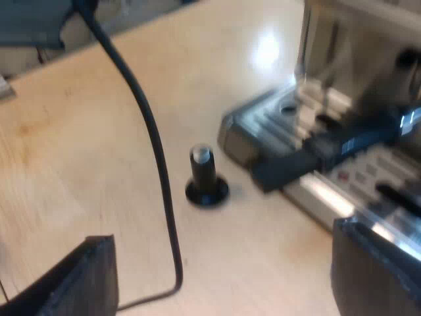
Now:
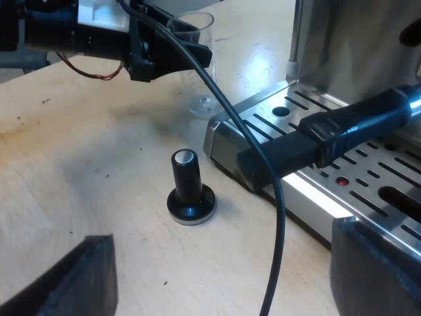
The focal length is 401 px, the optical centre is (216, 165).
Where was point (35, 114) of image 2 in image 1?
[59, 104]
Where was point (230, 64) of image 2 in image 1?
[241, 53]
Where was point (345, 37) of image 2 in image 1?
[349, 40]
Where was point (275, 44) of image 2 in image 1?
[284, 32]
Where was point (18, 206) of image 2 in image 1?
[51, 192]
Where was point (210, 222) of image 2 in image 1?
[224, 208]
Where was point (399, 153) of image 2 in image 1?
[396, 149]
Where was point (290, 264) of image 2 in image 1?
[294, 246]
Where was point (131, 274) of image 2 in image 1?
[155, 254]
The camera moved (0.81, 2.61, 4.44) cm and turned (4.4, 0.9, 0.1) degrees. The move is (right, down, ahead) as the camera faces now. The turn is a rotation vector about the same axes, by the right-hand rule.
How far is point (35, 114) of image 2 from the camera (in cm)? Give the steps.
Match in image 1: (59, 104)
Lens distortion: small
Without the rotation = (59, 104) rotated by (-4.4, -0.9, -0.1) degrees = (53, 135)
Disparity in y = 135 - 114 = 21 px
Pixels from centre = 135 - 165 = -30 px
Depth = (focal length * move down - pixels from centre * move ahead) / disparity = (401 * 2.61 - (-30) * 4.44) / 21 = (1046.61 - (-133.2)) / 21 = 1179.81 / 21 = 56.2 cm
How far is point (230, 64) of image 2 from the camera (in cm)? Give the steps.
Match in image 1: (241, 53)
Lens distortion: small
Without the rotation = (241, 53) rotated by (-4.4, -0.9, -0.1) degrees = (234, 86)
Disparity in y = 86 - 64 = 22 px
Pixels from centre = 86 - 165 = -79 px
Depth = (focal length * move down - pixels from centre * move ahead) / disparity = (401 * 2.61 - (-79) * 4.44) / 22 = (1046.61 - (-350.76)) / 22 = 1397.37 / 22 = 63.5 cm
